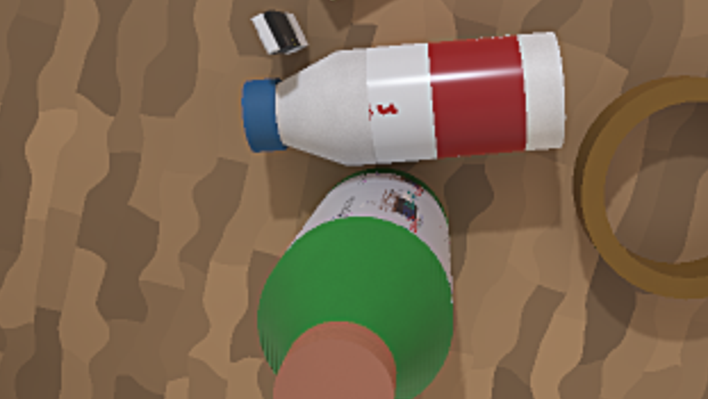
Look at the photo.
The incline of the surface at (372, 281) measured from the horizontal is 63°.
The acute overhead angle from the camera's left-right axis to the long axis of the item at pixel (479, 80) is 6°.
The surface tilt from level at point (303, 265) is 63°.
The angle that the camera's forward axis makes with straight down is 12°.
